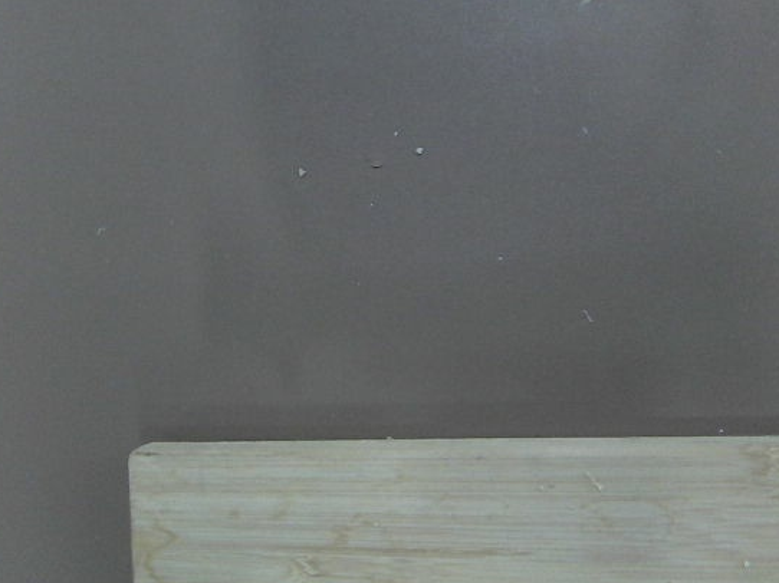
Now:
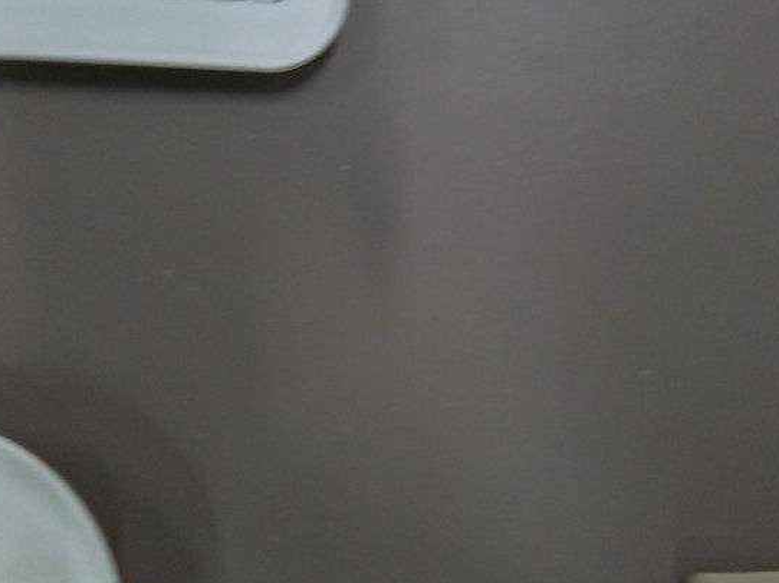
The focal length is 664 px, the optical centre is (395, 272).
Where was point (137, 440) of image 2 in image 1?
out of view
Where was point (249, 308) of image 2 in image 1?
out of view
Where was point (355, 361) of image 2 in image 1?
out of view
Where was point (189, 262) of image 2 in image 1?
out of view
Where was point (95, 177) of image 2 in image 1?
out of view
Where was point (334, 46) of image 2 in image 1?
out of view
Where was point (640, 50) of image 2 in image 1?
out of view
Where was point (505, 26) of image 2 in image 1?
out of view
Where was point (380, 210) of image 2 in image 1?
out of view
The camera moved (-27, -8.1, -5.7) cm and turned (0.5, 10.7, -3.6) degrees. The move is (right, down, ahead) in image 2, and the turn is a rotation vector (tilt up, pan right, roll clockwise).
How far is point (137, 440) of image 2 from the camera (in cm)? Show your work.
Same point in image 1: out of view, so can't triangulate
Depth by eye ≈ 31.5 cm
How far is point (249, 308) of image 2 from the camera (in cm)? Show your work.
Same point in image 1: out of view, so can't triangulate
Depth by eye ≈ 31.9 cm
